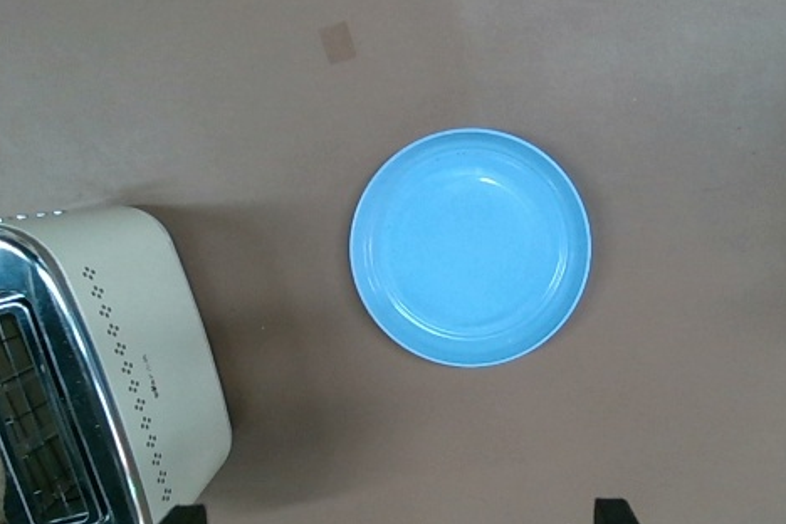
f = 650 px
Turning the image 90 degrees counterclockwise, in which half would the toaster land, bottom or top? Bottom
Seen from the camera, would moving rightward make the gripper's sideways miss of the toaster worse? Yes
